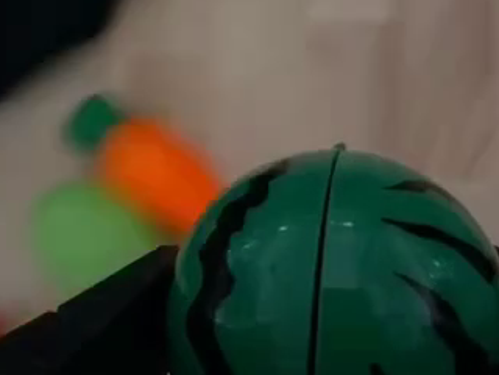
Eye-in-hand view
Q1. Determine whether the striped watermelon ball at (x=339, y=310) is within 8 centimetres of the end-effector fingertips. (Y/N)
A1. Y

